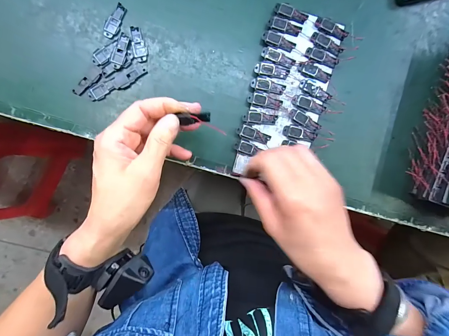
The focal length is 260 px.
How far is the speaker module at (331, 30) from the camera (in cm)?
30.2
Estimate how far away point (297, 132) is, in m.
0.300
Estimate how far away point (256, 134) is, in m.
0.299
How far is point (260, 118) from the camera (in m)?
0.299
